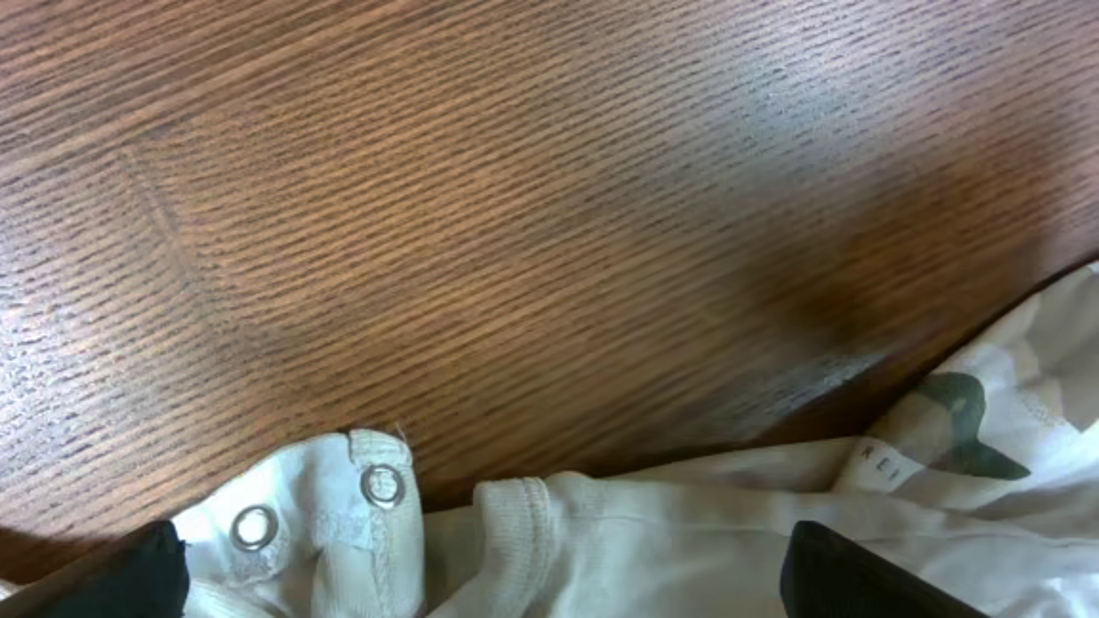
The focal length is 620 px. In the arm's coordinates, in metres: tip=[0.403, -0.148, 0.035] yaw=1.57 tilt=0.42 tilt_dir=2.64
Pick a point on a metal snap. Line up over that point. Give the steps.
Metal snap: at (384, 487)
Going straight down, the gripper lands at: (442, 464)
Offset right in the image ≈ -0.013 m
Offset up in the image ≈ -0.001 m
Image right, in the arm's axes = (cos(yaw), sin(yaw)) = (cos(1.57), sin(1.57)) = (0.001, 1.000)
Image up, in the arm's axes = (-sin(yaw), cos(yaw)) = (-1.000, 0.001)
Move = offset right * image right + offset up * image up = -0.013 * (0.001, 1.000) + (-0.001) * (-1.000, 0.001) = (0.001, -0.013) m
New position = tip + move = (0.403, -0.148) + (0.001, -0.013) = (0.404, -0.161) m
Distance to move = sqrt(0.001^2 + (-0.013)^2) = 0.013 m
Lined up to begin with (within 0.02 m)? 0.013 < 0.02, so yes
